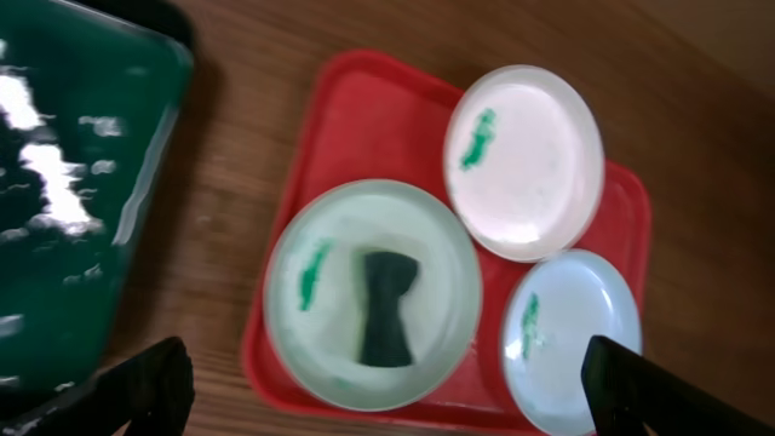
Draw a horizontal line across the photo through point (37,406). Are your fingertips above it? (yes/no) Yes
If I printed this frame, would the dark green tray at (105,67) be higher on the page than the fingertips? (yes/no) Yes
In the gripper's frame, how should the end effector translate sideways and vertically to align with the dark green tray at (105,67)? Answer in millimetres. Left by 199 millimetres, up by 48 millimetres
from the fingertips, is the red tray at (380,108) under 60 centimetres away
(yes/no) Yes
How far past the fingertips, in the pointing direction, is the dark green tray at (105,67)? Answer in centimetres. 22 centimetres
